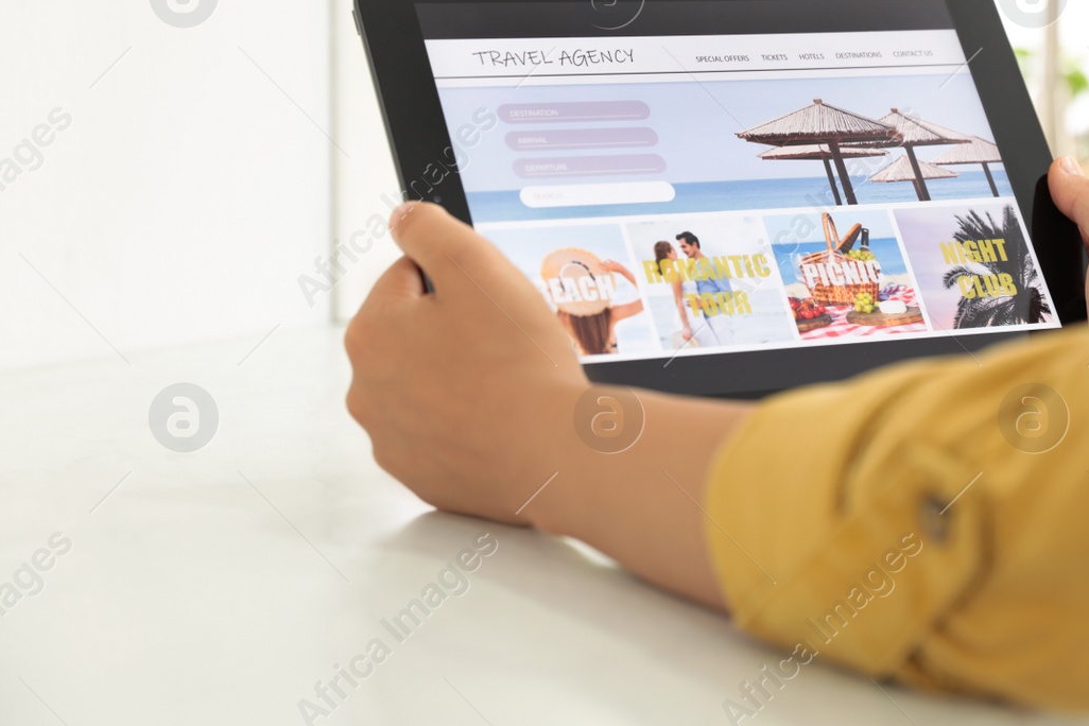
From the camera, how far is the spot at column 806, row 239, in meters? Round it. It's 0.68 m away.
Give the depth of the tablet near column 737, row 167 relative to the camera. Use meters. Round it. Close to 0.69 m.
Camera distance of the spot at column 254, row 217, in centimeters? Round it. Looks like 96 cm.
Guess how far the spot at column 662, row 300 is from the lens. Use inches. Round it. Depth: 26 in.
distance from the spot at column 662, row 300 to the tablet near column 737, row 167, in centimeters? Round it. It comes to 7 cm.
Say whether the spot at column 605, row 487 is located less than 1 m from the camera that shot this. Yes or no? yes
